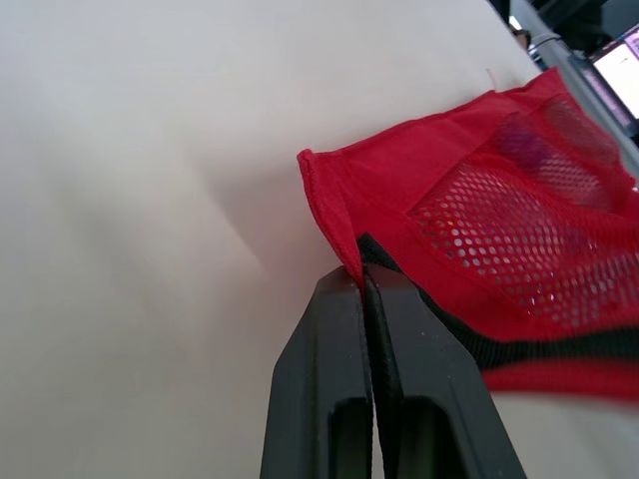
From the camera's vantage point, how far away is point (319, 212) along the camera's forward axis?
3.87 inches

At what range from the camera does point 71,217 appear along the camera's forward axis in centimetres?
9.4

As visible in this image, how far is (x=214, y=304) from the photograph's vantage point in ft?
0.330

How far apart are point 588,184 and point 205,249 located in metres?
0.255

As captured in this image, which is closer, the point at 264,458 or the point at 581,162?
the point at 264,458

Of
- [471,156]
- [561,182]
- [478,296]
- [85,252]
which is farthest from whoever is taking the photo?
[561,182]

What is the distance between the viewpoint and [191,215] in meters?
0.110

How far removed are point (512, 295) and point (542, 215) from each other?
60 mm

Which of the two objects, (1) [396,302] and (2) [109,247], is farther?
(2) [109,247]

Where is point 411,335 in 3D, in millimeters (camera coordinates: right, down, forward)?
(15, 16, 65)

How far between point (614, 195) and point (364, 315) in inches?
10.24

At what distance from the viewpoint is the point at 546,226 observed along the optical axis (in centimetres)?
17.1

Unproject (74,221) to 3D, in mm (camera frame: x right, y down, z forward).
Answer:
(-60, -5, 94)

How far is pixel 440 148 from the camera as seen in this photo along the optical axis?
0.173 meters

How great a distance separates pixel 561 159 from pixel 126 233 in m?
0.260

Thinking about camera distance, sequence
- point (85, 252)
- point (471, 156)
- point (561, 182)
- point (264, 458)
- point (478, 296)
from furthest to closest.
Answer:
point (561, 182)
point (471, 156)
point (478, 296)
point (85, 252)
point (264, 458)

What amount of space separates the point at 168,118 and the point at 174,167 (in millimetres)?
18

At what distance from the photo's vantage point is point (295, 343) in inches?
2.59

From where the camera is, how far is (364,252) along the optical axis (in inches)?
4.07

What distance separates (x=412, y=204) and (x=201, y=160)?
72mm

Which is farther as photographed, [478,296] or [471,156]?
[471,156]

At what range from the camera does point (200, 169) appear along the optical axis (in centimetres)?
11.8

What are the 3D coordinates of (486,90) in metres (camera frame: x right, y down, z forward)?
(0.122, -0.111, 0.286)
